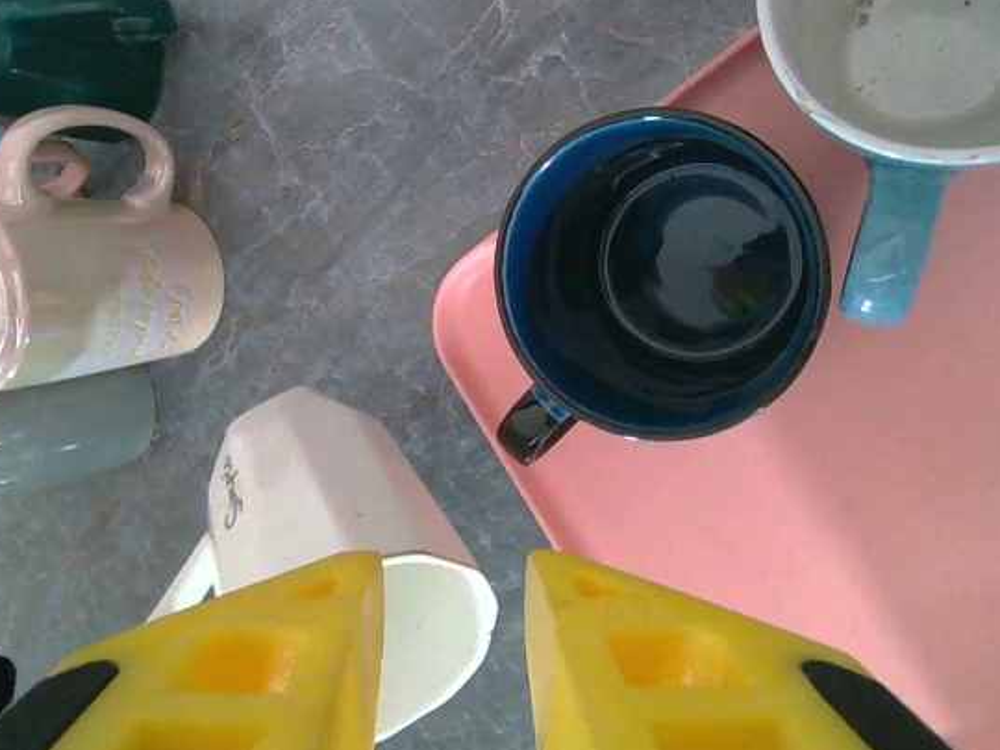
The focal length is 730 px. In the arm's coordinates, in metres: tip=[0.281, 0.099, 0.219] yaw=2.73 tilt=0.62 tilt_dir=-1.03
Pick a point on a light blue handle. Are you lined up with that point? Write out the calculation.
Light blue handle: at (899, 237)
Where the gripper would land if lowered straight down: (711, 372)
Gap right in the picture ≈ 0.048 m
Gap up in the picture ≈ 0.044 m
Picture right, in the arm's axes = (cos(yaw), sin(yaw)) = (cos(2.73), sin(2.73)) = (-0.916, 0.400)
Picture up, in the arm's axes = (-sin(yaw), cos(yaw)) = (-0.400, -0.916)
Move = gap right * picture right + gap up * picture up = 0.048 * (-0.916, 0.400) + 0.044 * (-0.400, -0.916) = (-0.062, -0.021) m
Goal = tip + move = (0.281, 0.099) + (-0.062, -0.021) = (0.219, 0.078) m
Length of the move = sqrt((-0.062)^2 + (-0.021)^2) = 0.065 m
Lined up (within 0.02 m)? 0.065 >= 0.02, so no
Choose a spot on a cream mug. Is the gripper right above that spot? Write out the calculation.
Cream mug: at (319, 506)
Where the gripper would land if lowered straight down: (711, 372)
Gap right in the picture ≈ -0.098 m
Gap up in the picture ≈ -0.037 m
Picture right, in the arm's axes = (cos(yaw), sin(yaw)) = (cos(2.73), sin(2.73)) = (-0.916, 0.400)
Picture up, in the arm's axes = (-sin(yaw), cos(yaw)) = (-0.400, -0.916)
Move = gap right * picture right + gap up * picture up = -0.098 * (-0.916, 0.400) + (-0.037) * (-0.400, -0.916) = (0.105, -0.005) m
Goal = tip + move = (0.281, 0.099) + (0.105, -0.005) = (0.386, 0.094) m
Length of the move = sqrt(0.105^2 + (-0.005)^2) = 0.105 m
Lined up (within 0.02 m)? 0.105 >= 0.02, so no
